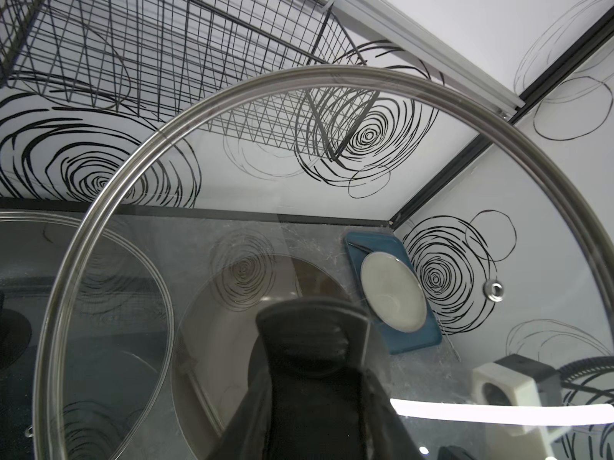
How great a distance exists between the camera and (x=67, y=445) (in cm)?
13.9

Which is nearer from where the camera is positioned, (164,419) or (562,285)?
(164,419)

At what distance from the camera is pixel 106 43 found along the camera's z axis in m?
0.324

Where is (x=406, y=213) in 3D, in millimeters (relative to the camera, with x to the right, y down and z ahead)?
(324, -50, 821)

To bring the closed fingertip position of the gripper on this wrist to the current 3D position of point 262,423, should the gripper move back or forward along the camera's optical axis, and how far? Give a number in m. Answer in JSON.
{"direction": "back", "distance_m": 0.026}

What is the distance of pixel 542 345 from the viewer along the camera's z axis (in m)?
0.534

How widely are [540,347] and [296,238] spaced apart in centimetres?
58.5

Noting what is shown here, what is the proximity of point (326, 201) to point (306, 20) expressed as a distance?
1.351 feet

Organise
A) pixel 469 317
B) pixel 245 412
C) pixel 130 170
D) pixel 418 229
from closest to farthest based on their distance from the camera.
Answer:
1. pixel 245 412
2. pixel 130 170
3. pixel 469 317
4. pixel 418 229

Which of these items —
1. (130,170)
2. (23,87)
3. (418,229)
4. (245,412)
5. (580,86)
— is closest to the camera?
(245,412)

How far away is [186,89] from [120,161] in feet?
0.565

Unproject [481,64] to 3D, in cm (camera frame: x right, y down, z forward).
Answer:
(32.7, -29.1, 47.2)

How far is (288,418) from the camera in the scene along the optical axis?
7.8 cm

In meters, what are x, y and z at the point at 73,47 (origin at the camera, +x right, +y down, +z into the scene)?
(-0.278, -0.205, 0.321)

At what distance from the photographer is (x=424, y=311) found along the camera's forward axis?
0.640 m

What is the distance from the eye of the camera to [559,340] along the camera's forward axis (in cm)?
51.1

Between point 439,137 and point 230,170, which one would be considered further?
point 439,137

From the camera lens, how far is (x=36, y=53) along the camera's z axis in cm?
31.7

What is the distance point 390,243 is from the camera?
30.06 inches

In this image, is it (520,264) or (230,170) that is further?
(520,264)

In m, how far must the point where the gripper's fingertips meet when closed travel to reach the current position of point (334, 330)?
0.026

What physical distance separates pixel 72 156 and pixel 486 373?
587 mm

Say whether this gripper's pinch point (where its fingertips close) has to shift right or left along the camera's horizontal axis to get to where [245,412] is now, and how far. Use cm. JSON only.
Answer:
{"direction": "left", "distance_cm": 2.0}

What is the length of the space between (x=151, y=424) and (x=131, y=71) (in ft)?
1.428

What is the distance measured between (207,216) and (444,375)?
64.6cm

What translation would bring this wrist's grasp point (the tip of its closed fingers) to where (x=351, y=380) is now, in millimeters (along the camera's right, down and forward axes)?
(11, -6, -12)

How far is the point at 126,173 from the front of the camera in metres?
0.157
